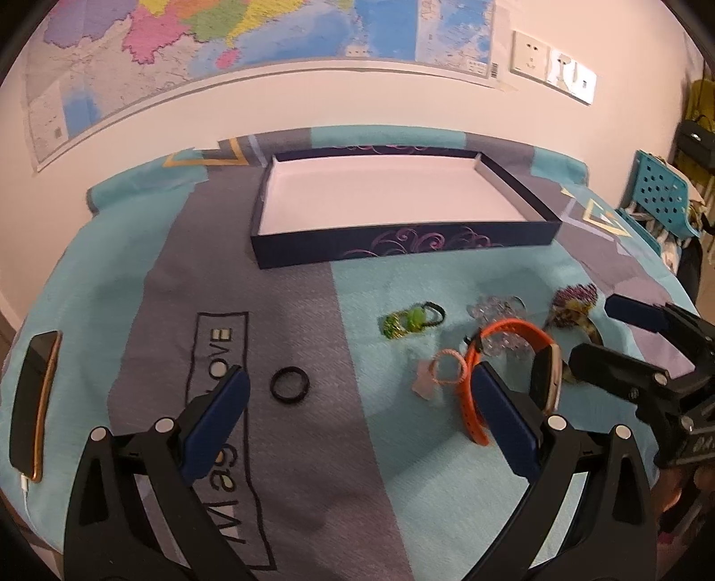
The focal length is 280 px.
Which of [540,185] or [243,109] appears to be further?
[540,185]

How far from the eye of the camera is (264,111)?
0.329 m

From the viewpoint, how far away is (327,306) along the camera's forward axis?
18.4 centimetres

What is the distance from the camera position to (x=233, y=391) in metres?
0.090

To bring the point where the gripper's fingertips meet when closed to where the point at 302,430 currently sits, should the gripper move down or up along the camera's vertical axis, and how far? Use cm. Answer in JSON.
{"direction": "down", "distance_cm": 3.8}

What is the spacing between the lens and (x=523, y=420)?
67 mm

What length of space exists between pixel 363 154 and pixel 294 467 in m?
0.341

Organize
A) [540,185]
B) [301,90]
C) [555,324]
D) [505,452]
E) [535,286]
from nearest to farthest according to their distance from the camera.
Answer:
1. [505,452]
2. [555,324]
3. [535,286]
4. [301,90]
5. [540,185]

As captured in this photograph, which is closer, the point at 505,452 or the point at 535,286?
the point at 505,452

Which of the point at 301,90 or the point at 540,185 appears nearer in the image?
the point at 301,90

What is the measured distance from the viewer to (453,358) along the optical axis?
0.518ft

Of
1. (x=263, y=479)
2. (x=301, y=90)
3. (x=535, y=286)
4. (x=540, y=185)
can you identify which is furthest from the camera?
(x=540, y=185)

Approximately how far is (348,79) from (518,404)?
1.397ft

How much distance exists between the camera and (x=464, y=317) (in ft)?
0.588

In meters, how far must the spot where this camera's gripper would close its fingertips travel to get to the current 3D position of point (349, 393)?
0.026

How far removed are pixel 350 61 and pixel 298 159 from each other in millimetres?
176

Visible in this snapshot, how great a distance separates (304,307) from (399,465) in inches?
4.59

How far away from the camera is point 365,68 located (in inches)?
12.06

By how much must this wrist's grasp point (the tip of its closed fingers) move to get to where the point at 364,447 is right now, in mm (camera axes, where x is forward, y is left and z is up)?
(-10, -3, -45)

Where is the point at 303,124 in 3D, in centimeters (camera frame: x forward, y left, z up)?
(35.6, 8.4, 24.6)

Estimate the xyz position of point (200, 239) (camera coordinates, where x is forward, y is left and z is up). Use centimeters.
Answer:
(23.2, 15.4, 4.7)

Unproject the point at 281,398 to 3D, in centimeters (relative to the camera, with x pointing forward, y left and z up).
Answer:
(13.6, 4.2, -6.0)

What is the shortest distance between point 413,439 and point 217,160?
42.6 cm

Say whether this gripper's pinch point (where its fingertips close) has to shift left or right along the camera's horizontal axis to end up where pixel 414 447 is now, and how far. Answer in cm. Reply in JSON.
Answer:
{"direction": "right", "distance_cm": 2.9}

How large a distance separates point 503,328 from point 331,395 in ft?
0.359

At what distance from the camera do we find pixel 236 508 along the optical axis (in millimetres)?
91

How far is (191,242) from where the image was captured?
0.229 meters
